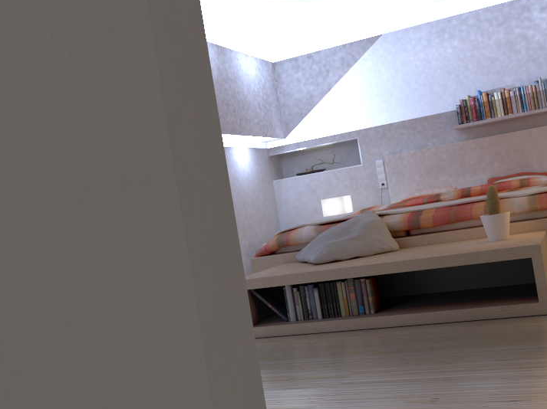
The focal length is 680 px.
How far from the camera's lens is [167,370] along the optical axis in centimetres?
134

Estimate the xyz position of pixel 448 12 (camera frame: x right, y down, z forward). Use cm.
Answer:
(169, -185, 653)

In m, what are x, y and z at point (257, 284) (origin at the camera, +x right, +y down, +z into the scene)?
(-0.08, 0.40, 3.44)

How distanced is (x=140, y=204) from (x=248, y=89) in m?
5.44

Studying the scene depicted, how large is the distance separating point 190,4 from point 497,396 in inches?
53.5

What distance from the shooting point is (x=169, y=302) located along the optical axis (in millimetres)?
1327

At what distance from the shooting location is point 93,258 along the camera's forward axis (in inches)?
55.0

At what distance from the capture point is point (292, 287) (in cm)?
347

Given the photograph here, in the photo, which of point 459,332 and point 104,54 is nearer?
point 104,54

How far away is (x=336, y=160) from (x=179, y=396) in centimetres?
619

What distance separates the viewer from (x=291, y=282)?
3.36m

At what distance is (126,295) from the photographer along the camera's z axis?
4.49ft

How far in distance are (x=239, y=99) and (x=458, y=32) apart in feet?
7.20

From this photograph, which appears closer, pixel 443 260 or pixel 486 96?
pixel 443 260

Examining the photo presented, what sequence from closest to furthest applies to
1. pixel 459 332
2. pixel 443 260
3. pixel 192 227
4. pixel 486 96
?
pixel 192 227
pixel 459 332
pixel 443 260
pixel 486 96

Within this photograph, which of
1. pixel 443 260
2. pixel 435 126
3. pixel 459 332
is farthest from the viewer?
pixel 435 126

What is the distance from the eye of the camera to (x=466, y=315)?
119 inches

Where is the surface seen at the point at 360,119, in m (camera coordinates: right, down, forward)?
(0.90, -0.87, 6.95)

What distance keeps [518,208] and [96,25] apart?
2.80 m

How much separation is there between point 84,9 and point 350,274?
213 centimetres

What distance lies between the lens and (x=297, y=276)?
3.34 metres

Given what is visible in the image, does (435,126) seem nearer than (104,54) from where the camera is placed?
No

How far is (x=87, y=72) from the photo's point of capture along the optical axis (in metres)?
1.38
